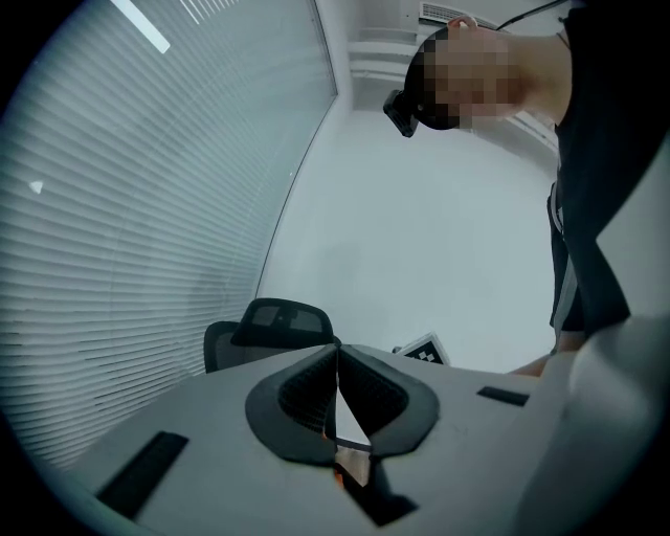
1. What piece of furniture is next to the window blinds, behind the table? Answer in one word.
Chair
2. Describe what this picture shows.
A fisheye view across a pale table in a white room, with a person in dark clothes on the right, a chair behind the table and blinds along the left side.
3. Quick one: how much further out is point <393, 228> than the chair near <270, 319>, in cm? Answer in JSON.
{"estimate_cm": 40}
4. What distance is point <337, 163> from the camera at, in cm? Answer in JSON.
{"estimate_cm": 106}
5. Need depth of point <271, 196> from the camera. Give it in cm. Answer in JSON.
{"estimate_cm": 65}
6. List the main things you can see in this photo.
person, table, chair, window blinds, black strips, patterned marker board
